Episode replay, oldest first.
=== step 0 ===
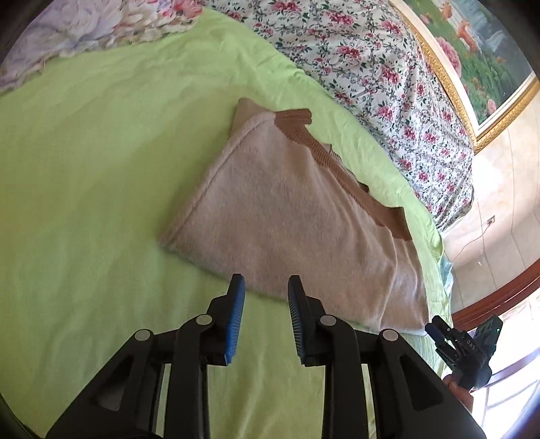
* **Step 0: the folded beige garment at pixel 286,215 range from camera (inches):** 8
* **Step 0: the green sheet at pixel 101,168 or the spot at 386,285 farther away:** spot at 386,285
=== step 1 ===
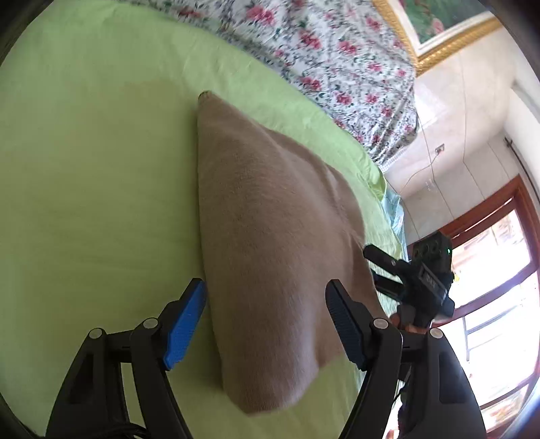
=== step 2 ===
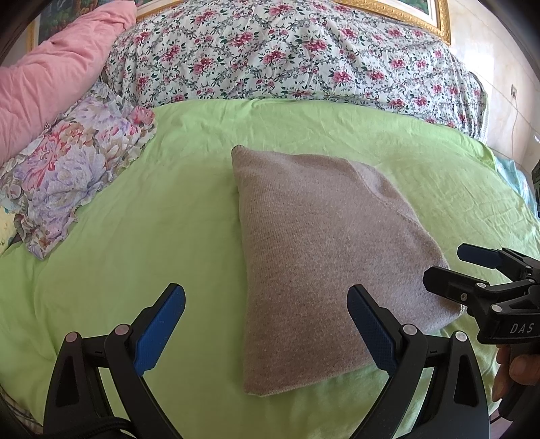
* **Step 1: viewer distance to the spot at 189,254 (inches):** 7
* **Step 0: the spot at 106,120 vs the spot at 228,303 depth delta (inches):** 2
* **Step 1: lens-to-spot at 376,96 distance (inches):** 18
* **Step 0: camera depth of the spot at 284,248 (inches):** 8
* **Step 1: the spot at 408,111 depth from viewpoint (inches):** 22
